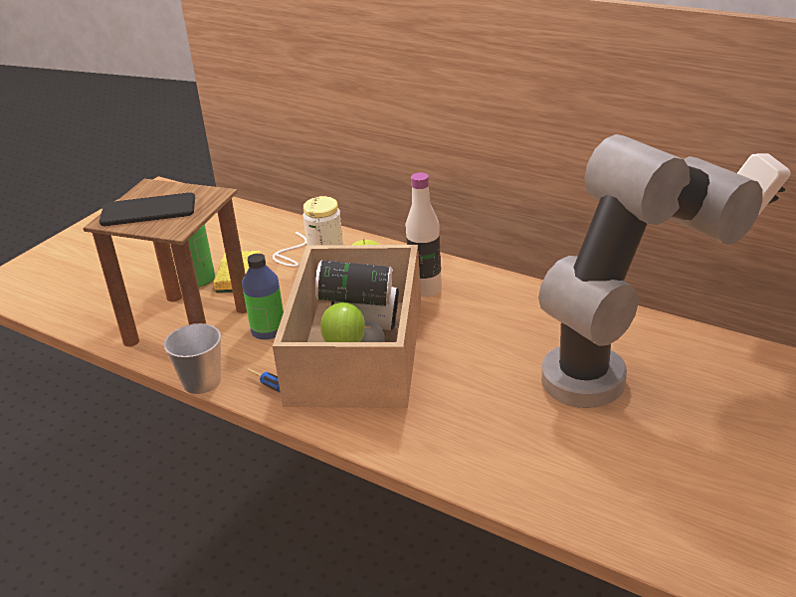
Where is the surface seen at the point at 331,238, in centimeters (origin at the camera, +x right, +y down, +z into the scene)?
(-12.7, -11.6, 179.7)

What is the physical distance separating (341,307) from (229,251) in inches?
10.62

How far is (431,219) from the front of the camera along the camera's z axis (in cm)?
164.6

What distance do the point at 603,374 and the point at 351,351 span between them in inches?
15.38

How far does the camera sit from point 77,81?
4743 mm

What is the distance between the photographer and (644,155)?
1.297m

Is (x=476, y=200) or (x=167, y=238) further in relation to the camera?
(x=476, y=200)

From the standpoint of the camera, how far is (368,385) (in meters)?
1.445

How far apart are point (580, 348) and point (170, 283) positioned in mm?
781

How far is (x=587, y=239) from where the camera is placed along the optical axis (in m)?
1.364

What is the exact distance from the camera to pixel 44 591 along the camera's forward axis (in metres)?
2.032

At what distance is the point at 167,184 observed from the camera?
5.358ft

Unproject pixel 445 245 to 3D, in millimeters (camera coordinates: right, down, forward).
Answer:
(106, -119, 2089)

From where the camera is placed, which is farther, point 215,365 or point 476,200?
point 476,200

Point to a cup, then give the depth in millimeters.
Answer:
(200, 366), 1487 millimeters

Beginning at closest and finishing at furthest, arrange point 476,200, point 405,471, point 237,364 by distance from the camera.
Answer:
1. point 405,471
2. point 237,364
3. point 476,200

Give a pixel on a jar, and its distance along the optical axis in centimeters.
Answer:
(322, 222), 177.2 centimeters

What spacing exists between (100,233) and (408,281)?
506 millimetres

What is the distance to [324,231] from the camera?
1.784 meters
